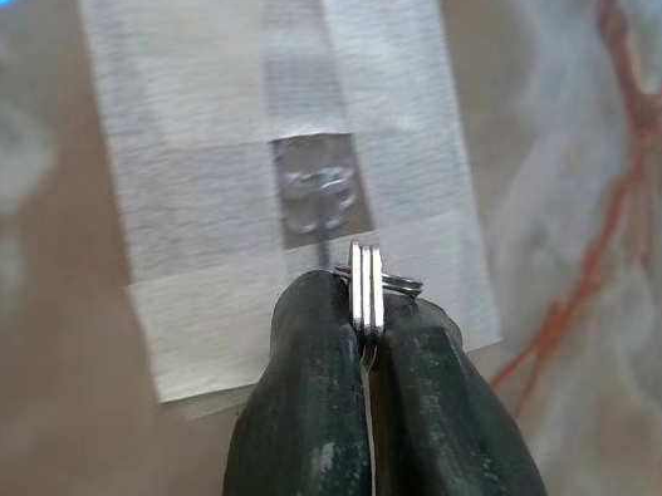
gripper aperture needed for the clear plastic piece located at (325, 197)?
14mm
